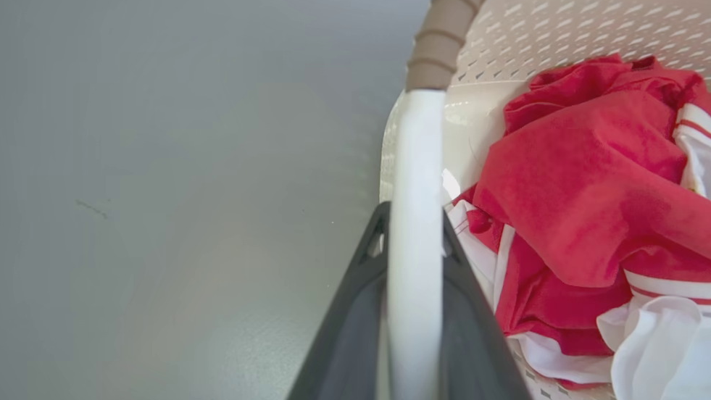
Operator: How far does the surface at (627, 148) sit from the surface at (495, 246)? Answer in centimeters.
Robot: 8.1 centimeters.
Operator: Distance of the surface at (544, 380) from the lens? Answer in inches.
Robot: 7.2 inches.
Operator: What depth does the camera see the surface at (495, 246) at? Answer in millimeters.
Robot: 190 millimeters.
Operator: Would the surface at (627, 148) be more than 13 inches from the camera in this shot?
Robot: No.
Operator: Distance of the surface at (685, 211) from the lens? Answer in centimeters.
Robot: 14.3 centimeters.
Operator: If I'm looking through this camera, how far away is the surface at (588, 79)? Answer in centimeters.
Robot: 17.9 centimeters.
